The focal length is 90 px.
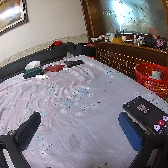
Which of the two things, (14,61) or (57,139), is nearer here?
(57,139)

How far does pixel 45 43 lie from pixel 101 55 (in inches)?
45.53

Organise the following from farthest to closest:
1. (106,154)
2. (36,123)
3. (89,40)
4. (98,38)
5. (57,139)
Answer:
(89,40), (98,38), (57,139), (106,154), (36,123)

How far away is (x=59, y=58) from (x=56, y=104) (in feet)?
4.68

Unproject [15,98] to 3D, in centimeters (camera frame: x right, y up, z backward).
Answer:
(-33.5, -7.1, -35.3)

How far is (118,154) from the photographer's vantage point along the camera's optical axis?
0.12 m

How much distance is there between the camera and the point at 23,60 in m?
1.41

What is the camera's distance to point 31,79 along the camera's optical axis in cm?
52.4

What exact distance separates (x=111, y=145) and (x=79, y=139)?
0.07 m

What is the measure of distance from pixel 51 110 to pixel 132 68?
2.573 feet

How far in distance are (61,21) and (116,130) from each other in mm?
2002

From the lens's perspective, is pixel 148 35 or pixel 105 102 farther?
pixel 148 35

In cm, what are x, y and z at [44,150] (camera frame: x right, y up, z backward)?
(-8.4, -14.4, -14.7)

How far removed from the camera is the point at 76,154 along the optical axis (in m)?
0.14

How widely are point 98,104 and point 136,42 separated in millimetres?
710

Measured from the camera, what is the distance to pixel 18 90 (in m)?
0.43

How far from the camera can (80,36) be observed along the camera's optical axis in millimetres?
1776

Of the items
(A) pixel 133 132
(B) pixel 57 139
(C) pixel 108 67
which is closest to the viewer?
(A) pixel 133 132

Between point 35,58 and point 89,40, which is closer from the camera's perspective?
point 35,58

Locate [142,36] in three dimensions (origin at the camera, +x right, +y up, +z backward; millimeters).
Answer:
(567, 457, -674)

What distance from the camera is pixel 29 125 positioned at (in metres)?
0.07

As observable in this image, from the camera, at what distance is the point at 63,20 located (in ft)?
5.02

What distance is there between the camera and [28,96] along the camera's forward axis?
1.168 ft
